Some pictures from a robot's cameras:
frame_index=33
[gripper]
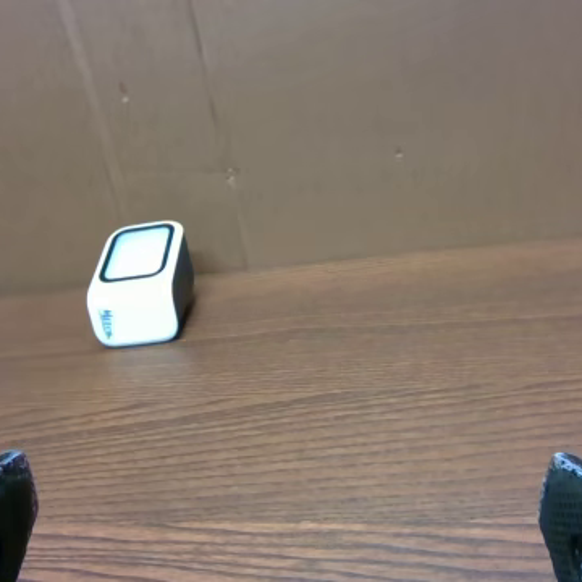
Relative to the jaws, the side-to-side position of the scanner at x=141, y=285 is 0.144 meters to the left.
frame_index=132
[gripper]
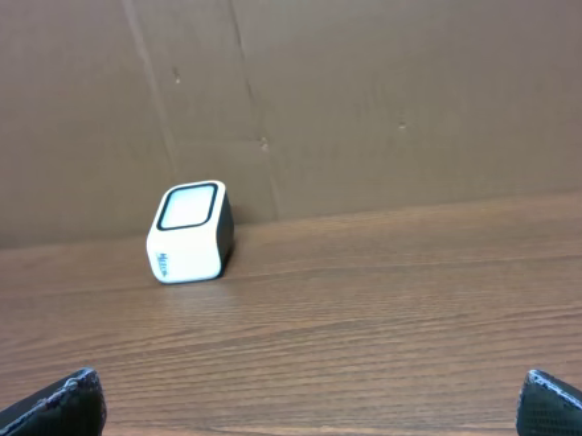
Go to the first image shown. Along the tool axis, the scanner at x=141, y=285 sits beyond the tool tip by 0.400 meters.
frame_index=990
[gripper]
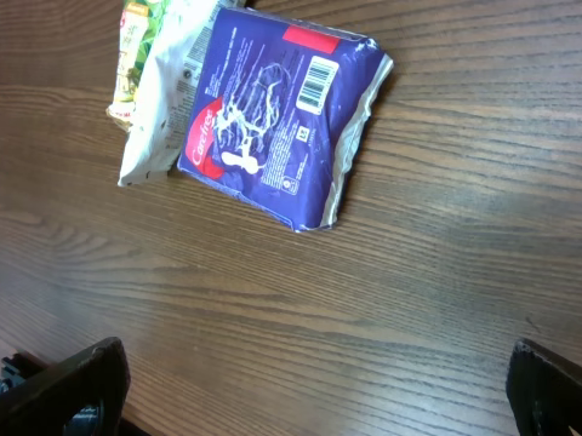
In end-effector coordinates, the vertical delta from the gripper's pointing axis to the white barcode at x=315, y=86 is 0.043 meters up.
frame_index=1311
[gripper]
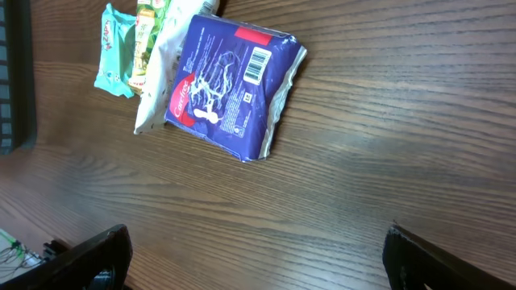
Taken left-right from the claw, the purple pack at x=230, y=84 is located 0.026 meters to the left.
